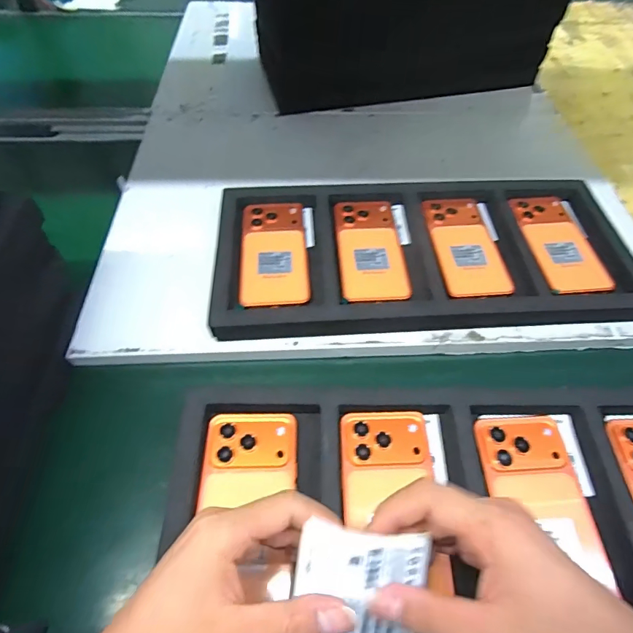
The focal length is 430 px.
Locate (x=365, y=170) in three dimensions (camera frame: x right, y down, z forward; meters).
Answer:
(0.077, -0.224, 0.662)

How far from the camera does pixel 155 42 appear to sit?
1.151 m

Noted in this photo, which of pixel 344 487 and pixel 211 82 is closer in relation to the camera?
pixel 344 487

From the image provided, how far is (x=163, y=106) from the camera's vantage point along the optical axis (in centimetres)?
73.9

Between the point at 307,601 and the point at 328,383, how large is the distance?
22.8 centimetres

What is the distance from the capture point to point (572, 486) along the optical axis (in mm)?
342

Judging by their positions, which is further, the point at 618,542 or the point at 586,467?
the point at 586,467

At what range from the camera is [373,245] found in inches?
20.31

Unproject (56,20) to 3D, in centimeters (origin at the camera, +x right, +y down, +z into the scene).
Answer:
(-60.0, -68.5, 104.1)

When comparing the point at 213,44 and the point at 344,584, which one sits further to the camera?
the point at 213,44

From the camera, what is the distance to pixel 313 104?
2.292ft

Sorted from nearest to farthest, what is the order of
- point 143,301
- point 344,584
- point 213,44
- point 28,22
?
point 344,584 < point 143,301 < point 213,44 < point 28,22

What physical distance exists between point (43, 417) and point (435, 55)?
0.771 metres

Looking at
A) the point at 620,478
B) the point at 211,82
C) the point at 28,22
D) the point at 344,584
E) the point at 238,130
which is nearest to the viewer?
the point at 344,584

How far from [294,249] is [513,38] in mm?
581

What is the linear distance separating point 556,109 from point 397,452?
0.723 m

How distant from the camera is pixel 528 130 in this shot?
27.44 inches

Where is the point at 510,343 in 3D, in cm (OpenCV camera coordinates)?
(21.1, 3.0, 45.6)

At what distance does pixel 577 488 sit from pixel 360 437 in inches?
7.24

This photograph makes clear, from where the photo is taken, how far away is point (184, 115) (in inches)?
28.37

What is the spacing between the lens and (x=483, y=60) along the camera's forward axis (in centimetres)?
75.6

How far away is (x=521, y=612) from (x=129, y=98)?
56.81 inches

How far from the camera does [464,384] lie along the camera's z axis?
1.299 feet
